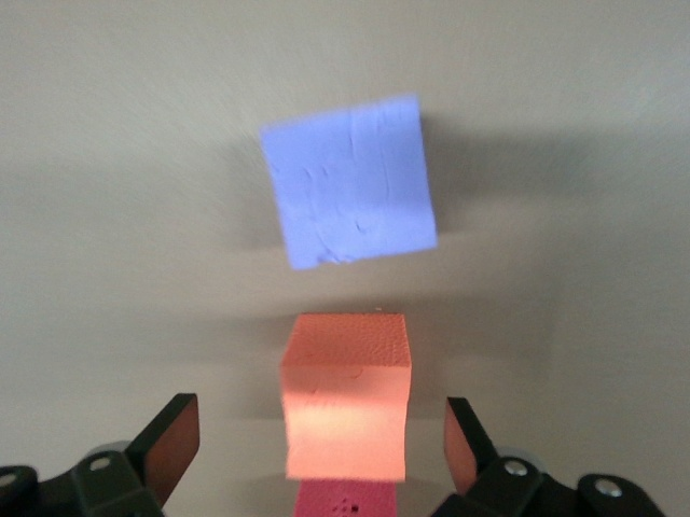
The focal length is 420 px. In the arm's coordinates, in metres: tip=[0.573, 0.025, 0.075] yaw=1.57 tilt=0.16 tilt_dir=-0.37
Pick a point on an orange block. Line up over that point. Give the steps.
Orange block: at (346, 366)
Spot straight below the gripper: (328, 390)
Offset right in the image ≈ 0.008 m
Offset up in the image ≈ 0.011 m
Image right, in the arm's axes = (cos(yaw), sin(yaw)) = (cos(1.57), sin(1.57)) = (0.001, 1.000)
Image up, in the arm's axes = (-sin(yaw), cos(yaw)) = (-1.000, 0.001)
Move = offset right × image right + offset up × image up = 0.008 × (0.001, 1.000) + 0.011 × (-1.000, 0.001) = (-0.011, 0.008) m
Goal = tip + move = (0.573, 0.025) + (-0.011, 0.008) = (0.562, 0.033) m
Length of the move = √((-0.011)² + 0.008²) = 0.014 m
Lined up before the move (within 0.02 m)? 0.014 < 0.02, so yes
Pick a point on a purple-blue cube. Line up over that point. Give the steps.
Purple-blue cube: at (348, 167)
Spot straight below the gripper: (328, 390)
Offset right in the image ≈ 0.011 m
Offset up in the image ≈ 0.097 m
Image right, in the arm's axes = (cos(yaw), sin(yaw)) = (cos(1.57), sin(1.57)) = (0.001, 1.000)
Image up, in the arm's axes = (-sin(yaw), cos(yaw)) = (-1.000, 0.001)
Move = offset right × image right + offset up × image up = 0.011 × (0.001, 1.000) + 0.097 × (-1.000, 0.001) = (-0.097, 0.011) m
Goal = tip + move = (0.573, 0.025) + (-0.097, 0.011) = (0.476, 0.036) m
Length of the move = √((-0.097)² + 0.011²) = 0.098 m
Lined up before the move (within 0.02 m)? 0.098 ≥ 0.02, so no
